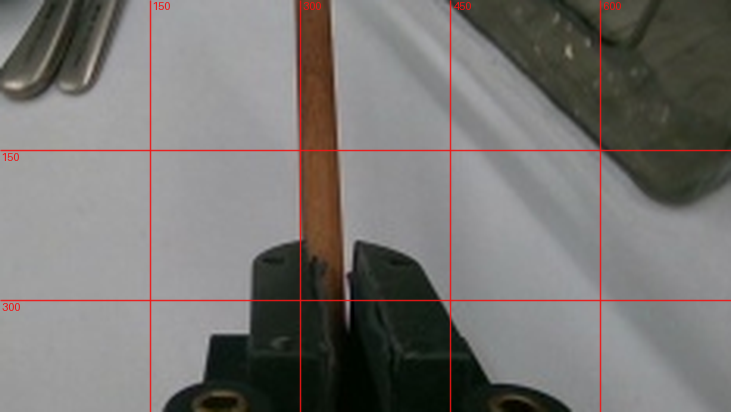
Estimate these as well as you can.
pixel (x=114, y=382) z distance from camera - 16.3 centimeters
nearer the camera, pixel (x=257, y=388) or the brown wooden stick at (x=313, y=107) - Pixel (x=257, y=388)
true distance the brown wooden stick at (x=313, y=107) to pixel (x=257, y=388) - 5.1 centimeters
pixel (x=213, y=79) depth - 22.3 centimeters
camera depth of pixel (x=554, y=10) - 20.4 centimeters
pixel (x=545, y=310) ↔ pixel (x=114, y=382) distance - 11.2 centimeters
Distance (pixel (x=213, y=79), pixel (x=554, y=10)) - 10.5 centimeters
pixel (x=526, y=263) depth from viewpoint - 18.9 centimeters
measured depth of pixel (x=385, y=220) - 19.5 centimeters
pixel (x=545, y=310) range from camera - 18.2 centimeters
